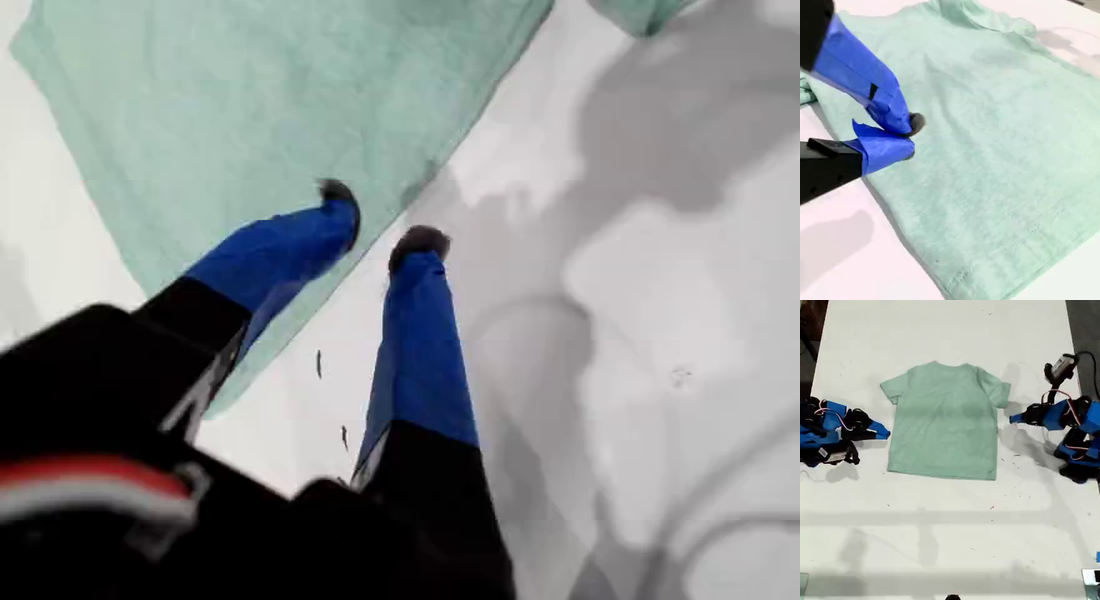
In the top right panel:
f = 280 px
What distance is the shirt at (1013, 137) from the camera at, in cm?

19.9

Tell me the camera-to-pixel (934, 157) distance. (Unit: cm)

17.5

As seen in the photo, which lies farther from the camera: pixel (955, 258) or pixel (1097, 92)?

pixel (1097, 92)

